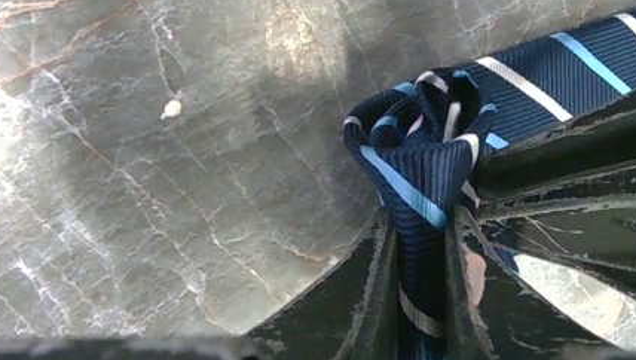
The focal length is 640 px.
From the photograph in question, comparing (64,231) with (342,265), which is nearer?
(342,265)

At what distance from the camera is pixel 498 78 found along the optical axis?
0.556ft

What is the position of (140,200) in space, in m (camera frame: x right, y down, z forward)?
(-0.039, 0.004, 0.153)

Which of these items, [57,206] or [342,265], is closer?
[342,265]

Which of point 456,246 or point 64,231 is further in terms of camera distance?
point 64,231

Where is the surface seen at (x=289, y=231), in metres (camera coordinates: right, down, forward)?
(-0.007, 0.013, 0.167)

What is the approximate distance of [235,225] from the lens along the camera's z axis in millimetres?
162

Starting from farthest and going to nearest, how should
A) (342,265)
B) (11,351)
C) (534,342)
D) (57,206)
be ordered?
1. (57,206)
2. (342,265)
3. (534,342)
4. (11,351)

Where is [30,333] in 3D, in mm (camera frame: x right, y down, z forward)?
(-61, 33, 154)

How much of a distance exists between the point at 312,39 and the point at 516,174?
5.8 cm

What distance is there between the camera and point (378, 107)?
14.6cm

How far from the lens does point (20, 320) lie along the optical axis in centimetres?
15.2

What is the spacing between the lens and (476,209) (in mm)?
147

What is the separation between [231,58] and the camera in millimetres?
150

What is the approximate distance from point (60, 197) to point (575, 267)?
0.382 ft

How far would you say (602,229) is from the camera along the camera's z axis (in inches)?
5.33

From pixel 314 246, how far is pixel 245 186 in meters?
0.025

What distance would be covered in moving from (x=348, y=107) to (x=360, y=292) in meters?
0.077

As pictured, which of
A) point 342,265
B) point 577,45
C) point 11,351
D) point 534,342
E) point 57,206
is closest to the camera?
point 11,351

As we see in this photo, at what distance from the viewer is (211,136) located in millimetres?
154

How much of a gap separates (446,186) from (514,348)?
57 millimetres

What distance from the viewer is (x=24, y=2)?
0.439 feet
